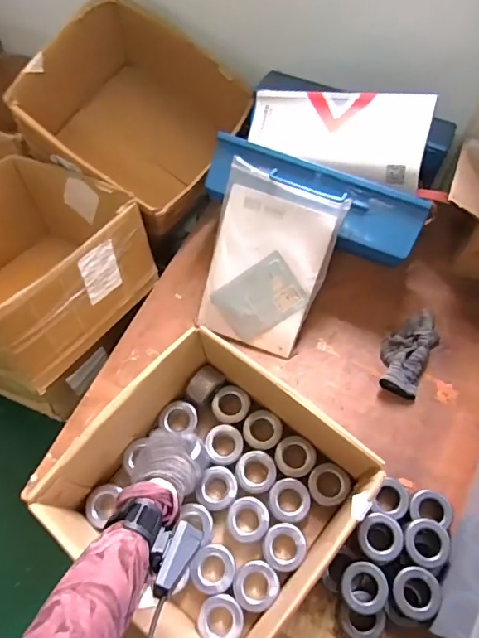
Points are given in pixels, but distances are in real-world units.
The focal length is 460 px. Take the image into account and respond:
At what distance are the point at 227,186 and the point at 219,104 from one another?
23.7 centimetres

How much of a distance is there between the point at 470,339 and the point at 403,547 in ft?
1.211

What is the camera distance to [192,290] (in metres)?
0.853

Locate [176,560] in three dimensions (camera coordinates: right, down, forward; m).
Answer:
(-0.061, 0.239, 0.443)

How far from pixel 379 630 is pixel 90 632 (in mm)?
433

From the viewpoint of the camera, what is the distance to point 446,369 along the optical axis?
76.9cm

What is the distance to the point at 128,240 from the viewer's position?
766 mm

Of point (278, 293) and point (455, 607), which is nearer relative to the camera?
point (455, 607)

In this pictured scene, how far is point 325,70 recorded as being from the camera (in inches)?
32.12

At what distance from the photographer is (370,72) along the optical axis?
78.5 centimetres

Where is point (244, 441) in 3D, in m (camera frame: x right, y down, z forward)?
(0.007, 0.190, 0.700)

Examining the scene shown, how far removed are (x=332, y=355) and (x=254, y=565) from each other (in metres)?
0.356

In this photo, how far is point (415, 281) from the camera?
83.2 cm

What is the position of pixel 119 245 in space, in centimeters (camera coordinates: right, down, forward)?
(-19.3, -11.7, 75.2)

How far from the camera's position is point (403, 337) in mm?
766

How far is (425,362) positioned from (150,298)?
0.496 meters

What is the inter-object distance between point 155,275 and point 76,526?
45.3cm

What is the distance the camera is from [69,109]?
0.917m

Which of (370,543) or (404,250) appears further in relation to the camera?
(404,250)

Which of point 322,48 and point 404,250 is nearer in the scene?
point 404,250

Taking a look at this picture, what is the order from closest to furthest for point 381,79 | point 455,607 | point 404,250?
1. point 455,607
2. point 404,250
3. point 381,79

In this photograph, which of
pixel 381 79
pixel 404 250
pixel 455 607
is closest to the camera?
pixel 455 607

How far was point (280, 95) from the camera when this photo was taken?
2.597 feet
